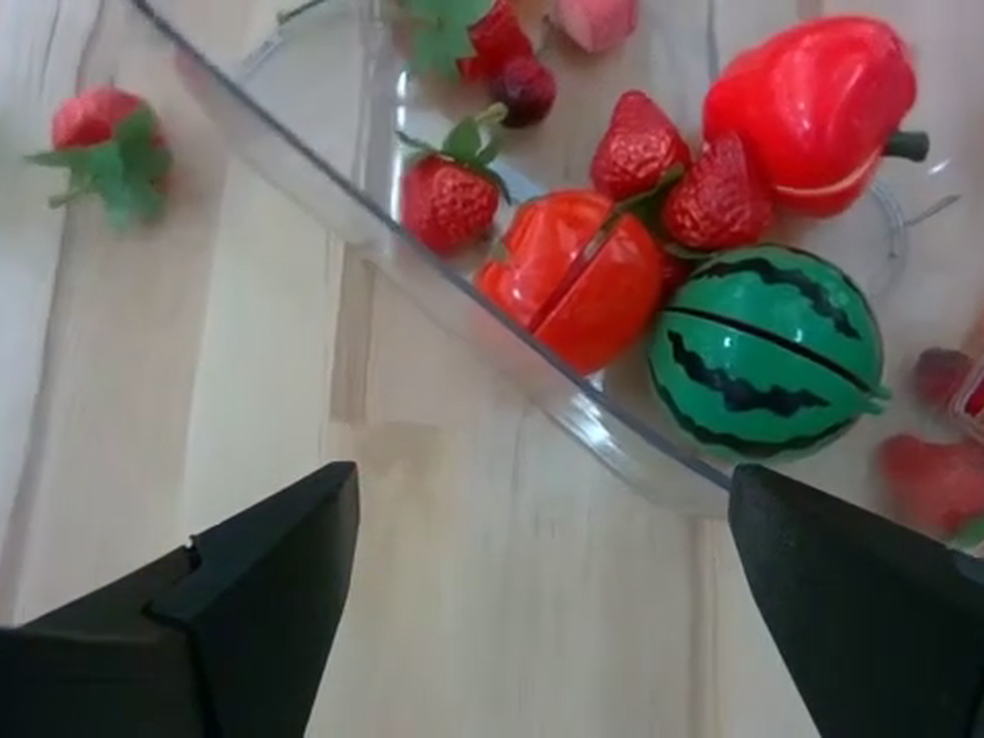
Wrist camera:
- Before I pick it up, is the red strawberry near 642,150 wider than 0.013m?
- yes
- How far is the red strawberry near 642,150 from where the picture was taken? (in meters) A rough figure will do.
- 0.21m
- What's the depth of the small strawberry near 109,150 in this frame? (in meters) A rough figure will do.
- 0.20m
